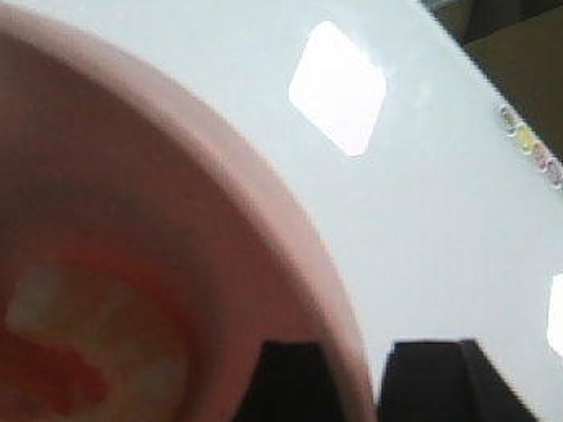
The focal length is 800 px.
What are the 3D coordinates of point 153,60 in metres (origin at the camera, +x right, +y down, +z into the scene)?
(-0.072, -0.085, 0.459)

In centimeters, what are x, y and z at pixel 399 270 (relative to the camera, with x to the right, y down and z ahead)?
(8.6, 4.3, 57.5)

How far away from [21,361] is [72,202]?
3.4 centimetres

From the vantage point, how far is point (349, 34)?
592 millimetres

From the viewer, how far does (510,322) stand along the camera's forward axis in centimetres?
66.3

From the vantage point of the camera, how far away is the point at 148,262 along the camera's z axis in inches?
6.79

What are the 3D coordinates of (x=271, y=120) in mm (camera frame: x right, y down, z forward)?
(-6, -58, 514)

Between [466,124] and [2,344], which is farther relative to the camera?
[466,124]

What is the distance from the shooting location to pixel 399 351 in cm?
11.0

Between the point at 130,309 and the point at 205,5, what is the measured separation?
0.356 m

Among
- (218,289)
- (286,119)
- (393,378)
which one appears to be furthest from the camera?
(286,119)

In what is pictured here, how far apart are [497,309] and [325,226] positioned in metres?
0.208

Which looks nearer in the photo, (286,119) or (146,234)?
(146,234)

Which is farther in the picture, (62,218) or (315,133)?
(315,133)

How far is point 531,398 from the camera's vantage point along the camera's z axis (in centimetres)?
66.0

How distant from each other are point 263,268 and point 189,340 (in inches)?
0.89

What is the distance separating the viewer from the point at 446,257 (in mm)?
619

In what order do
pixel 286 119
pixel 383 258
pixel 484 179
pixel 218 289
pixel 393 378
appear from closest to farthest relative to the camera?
pixel 393 378, pixel 218 289, pixel 286 119, pixel 383 258, pixel 484 179

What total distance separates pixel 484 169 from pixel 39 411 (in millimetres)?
569

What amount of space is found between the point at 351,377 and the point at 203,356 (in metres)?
0.071

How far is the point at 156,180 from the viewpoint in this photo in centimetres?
16.6

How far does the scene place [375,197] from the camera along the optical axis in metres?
0.573

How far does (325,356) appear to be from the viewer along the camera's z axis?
0.107 m
